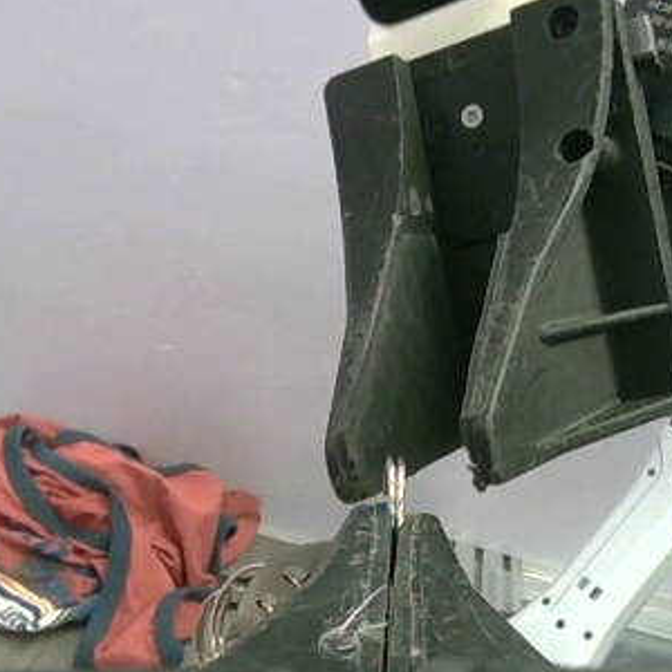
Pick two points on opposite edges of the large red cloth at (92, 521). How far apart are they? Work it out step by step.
Physical span ~ 16.7 cm
Edge pixels: (48, 628), (124, 446)
Span in the image = sqrt((124 - 48)**2 + (628 - 446)**2) = 197 px
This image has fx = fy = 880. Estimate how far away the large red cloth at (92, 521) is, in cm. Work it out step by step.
Distance from the camera = focal length * physical span / span in the image = 880 * 16.7 / 197 = 74.6 cm
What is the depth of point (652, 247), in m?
0.202
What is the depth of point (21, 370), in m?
0.849
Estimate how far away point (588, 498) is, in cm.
86.6
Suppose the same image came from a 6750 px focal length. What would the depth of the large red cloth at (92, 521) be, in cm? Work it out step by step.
Distance from the camera = focal length * physical span / span in the image = 6750 * 16.7 / 197 = 572.2 cm
